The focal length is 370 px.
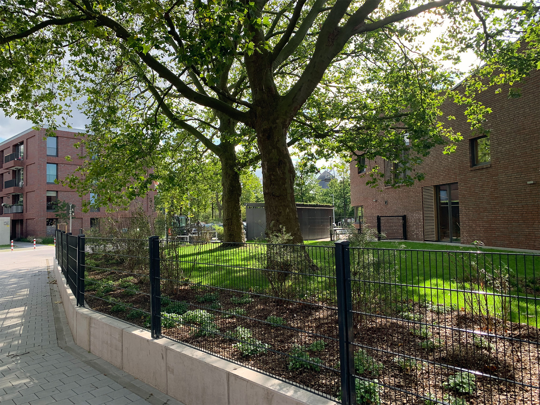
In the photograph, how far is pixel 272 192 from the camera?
851 cm

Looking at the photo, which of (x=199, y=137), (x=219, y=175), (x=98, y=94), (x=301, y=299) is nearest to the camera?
(x=301, y=299)

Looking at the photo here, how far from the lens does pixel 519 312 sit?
7.28 feet

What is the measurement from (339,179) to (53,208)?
43083 millimetres

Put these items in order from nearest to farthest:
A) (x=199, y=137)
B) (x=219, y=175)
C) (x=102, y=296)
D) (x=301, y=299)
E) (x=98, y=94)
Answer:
(x=301, y=299)
(x=102, y=296)
(x=98, y=94)
(x=199, y=137)
(x=219, y=175)

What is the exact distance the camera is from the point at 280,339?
11.5ft

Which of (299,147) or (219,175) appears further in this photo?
(219,175)

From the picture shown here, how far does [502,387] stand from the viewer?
2945 mm

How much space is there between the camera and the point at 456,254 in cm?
274

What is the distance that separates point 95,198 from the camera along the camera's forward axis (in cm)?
1251

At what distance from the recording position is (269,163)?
8594mm

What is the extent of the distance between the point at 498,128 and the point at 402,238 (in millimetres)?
8605

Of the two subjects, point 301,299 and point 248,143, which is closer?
point 301,299

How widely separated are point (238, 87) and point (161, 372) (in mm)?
13637

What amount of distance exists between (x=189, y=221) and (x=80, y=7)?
7.44m

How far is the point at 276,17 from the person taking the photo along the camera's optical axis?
40.5 feet

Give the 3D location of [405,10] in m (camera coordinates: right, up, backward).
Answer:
(4.02, 5.71, -11.09)

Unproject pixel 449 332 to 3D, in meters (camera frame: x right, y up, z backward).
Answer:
(1.52, -1.10, -3.15)

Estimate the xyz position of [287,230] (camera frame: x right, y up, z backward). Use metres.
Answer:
(0.38, -0.63, -8.22)

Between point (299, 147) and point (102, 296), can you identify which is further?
point (299, 147)

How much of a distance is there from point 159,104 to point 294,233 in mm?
5702

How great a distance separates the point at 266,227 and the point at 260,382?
546 centimetres

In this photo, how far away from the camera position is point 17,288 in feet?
38.5
